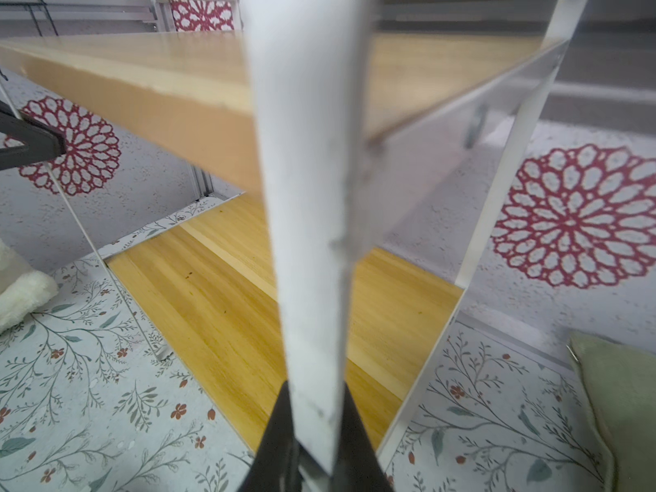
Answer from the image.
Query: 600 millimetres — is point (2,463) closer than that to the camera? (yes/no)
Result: Yes.
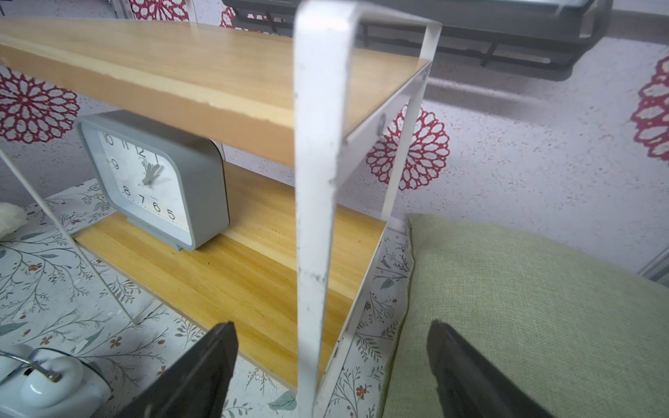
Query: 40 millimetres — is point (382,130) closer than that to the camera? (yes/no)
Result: No.
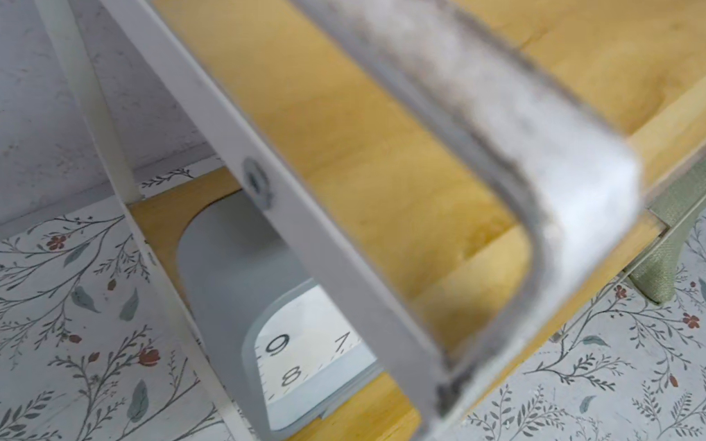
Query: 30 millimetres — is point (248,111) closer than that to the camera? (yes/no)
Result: No.
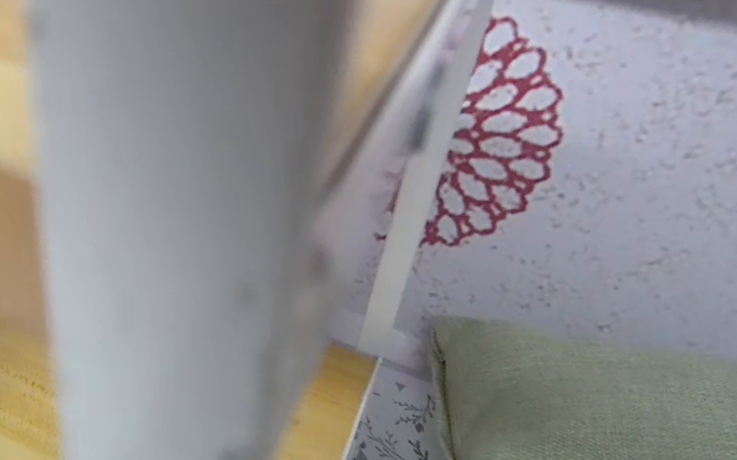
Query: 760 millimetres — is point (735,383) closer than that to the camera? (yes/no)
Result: Yes.
